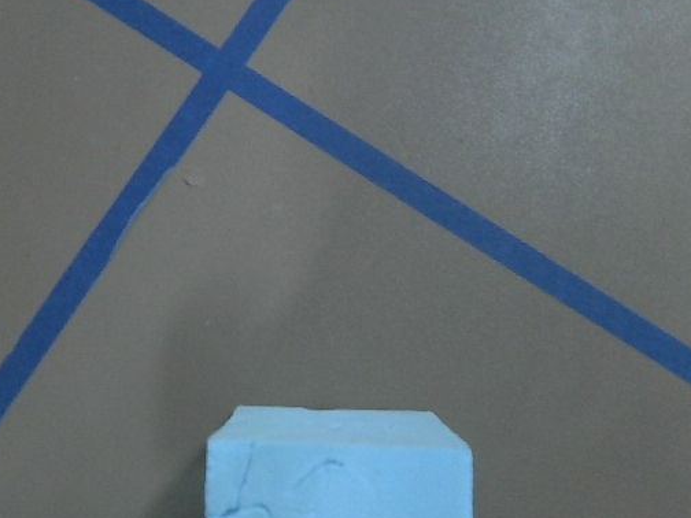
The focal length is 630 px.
**What's the distance between the point at (374, 425) and the point at (237, 122) (mm)?**
106 millimeters

**What's the distance between the point at (67, 141) and the point at (93, 491) (mm)?**
112 millimeters

**What's the distance between the point at (353, 367) and the point at (56, 51) (mm)?**
142 millimeters

